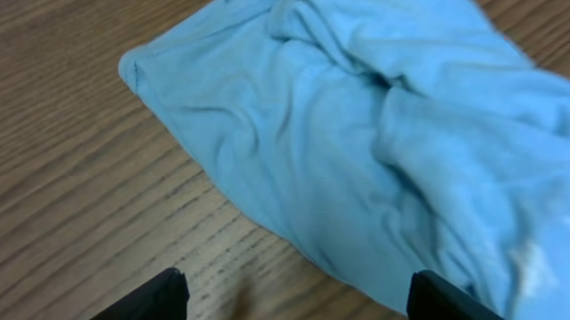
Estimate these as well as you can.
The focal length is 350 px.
How far does the camera sit from pixel [341, 210], in m? Leave out the unit.

0.173

How far does the camera sit from pixel [504, 163], in m? Leave out the unit.

0.145

How far does the camera sit from pixel [507, 185], in m? Leave out the unit.

0.143

How far does the camera sit from pixel [260, 132], in m? Leave out the unit.

0.185

How far does the camera sit from pixel [133, 75], in m? Leave out the unit.

0.195

How far does the camera sit from pixel [315, 7], in m? Leave out the unit.

0.187

Estimate depth: pixel [496, 75]. Measure in m. Leave out the unit.

0.155

